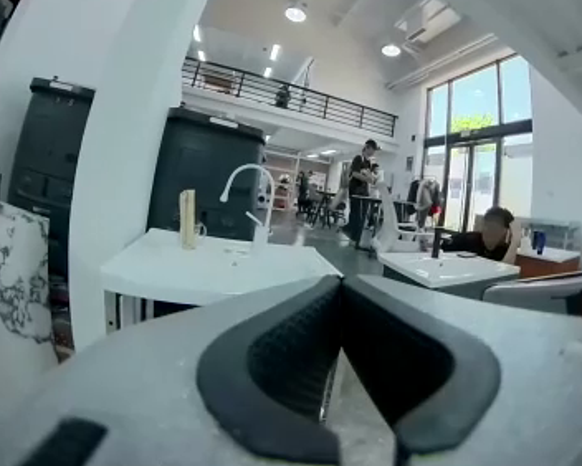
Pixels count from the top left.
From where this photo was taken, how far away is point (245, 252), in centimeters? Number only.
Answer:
105.2
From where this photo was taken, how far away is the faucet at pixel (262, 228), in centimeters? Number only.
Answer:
103.0
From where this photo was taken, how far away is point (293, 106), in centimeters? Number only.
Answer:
570.1
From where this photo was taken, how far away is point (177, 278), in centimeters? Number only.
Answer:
68.7
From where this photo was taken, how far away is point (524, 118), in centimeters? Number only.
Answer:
314.1
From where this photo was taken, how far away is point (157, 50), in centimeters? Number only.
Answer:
68.3
